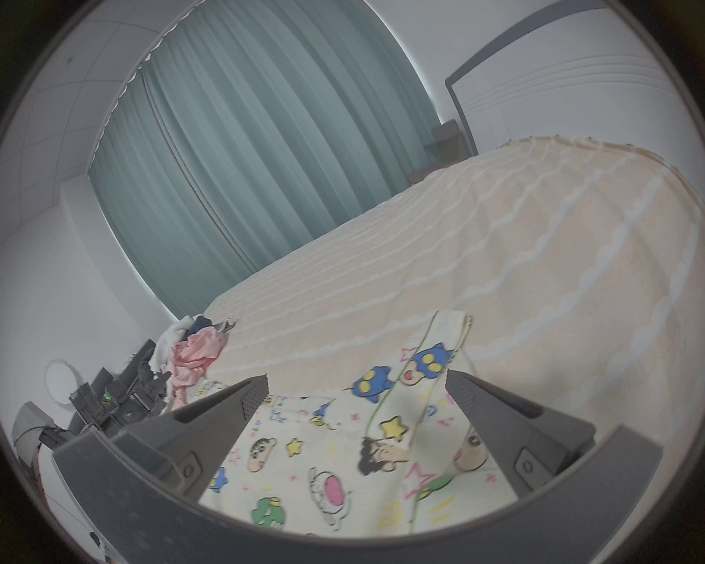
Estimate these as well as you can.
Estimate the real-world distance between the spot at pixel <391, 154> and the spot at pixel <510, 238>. Roughly 117.4 centimetres.
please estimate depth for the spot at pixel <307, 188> Roughly 115.8 centimetres.
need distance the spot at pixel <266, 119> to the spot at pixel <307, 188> Roughly 54.1 centimetres.
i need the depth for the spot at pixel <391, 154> Roughly 108.4 centimetres.
